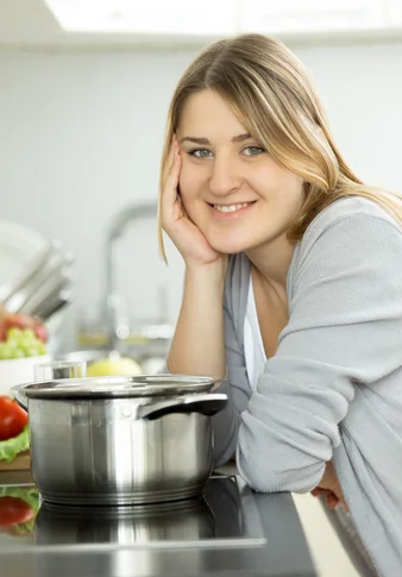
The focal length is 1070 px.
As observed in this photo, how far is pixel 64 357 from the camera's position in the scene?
3.09 m

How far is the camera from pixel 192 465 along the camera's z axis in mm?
1134

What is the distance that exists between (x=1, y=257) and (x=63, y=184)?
45cm

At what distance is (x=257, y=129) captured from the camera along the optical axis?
4.71ft

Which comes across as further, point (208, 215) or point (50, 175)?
point (50, 175)

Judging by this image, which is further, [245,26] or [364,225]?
[245,26]

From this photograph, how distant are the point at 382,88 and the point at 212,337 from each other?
240cm

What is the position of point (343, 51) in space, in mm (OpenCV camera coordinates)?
(503, -838, 3779)

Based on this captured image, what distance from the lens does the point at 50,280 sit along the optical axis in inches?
102

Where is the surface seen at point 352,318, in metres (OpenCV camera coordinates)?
(0.17, 0.03, 1.22)

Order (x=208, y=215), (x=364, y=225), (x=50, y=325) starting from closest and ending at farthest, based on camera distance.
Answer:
(x=364, y=225) < (x=208, y=215) < (x=50, y=325)

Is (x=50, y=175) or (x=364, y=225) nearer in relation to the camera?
(x=364, y=225)

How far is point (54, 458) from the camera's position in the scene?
3.68ft

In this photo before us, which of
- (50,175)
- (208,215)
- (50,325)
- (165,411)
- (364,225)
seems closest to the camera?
(165,411)

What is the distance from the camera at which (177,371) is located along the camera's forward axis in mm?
1627

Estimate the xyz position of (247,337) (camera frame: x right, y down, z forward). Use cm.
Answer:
(7, 7, 162)

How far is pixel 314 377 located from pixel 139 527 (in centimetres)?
29

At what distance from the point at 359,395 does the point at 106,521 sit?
39 cm

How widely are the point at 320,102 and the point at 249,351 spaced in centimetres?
38

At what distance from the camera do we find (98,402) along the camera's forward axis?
108 cm

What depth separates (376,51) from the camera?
12.4 feet

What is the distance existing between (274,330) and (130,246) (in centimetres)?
213

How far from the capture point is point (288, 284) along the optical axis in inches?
56.6
